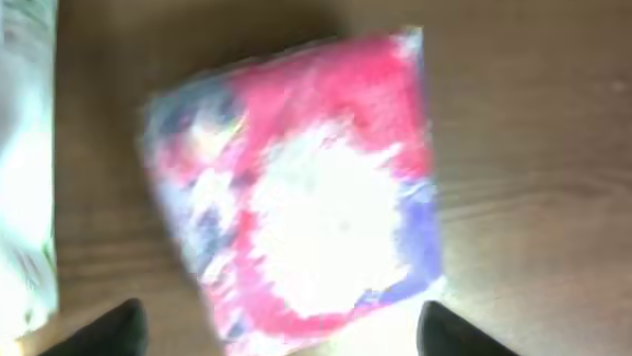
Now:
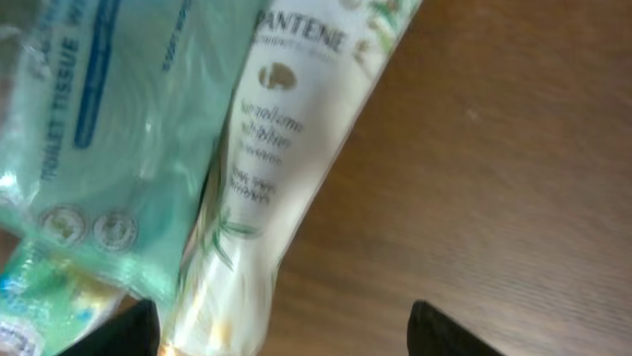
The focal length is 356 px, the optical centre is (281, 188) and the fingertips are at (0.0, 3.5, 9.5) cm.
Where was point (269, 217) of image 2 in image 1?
out of view
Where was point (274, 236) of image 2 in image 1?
[8, 207]
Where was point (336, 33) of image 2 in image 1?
out of view
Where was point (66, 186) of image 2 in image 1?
out of view
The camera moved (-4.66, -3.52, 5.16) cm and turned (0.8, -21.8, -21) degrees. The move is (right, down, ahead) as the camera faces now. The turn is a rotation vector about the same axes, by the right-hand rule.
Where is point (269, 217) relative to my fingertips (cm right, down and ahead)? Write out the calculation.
Same point in image 1: out of view, so can't triangulate
Depth ≈ 11.3 cm
Right of the camera = (x - centre x) × depth / focal length = (269 - 281) × 11.3 / 356 = -0.4 cm
Down from the camera = (y - centre y) × depth / focal length = (217 - 188) × 11.3 / 356 = 0.9 cm
Offset = (right, down, depth) - fingertips = (-0.4, 0.9, 11.3) - (0.0, 3.5, 9.5) = (-0.4, -2.6, 1.8) cm
If I closed now, would that point be between the fingertips? no
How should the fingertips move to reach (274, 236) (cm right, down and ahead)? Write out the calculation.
Same point in image 1: (8, 207)
Lens distortion: small
With the camera's turn undone = (8, 207) rotated by (-0.8, 21.8, 21) degrees = (187, 148)
Disparity in y = 148 - 236 = -88 px
Pixels from centre = 148 - 188 = -40 px
Depth = (focal length × move down - pixels from centre × move ahead) / disparity = (356 × (-3.52) - (-40) × 5.16) / (-88) = (-1253.12 - (-206.4)) / (-88) = -1046.72 / (-88) = 11.9 cm
Right of the camera = (x - centre x) × depth / focal length = (274 - 281) × 11.9 / 356 = -0.2 cm
Down from the camera = (y - centre y) × depth / focal length = (236 - 188) × 11.9 / 356 = 1.6 cm
Offset = (right, down, depth) - fingertips = (-0.2, 1.6, 11.9) - (0.0, 3.5, 9.5) = (-0.2, -1.9, 2.4) cm
If I closed now, would that point be between the fingertips? no
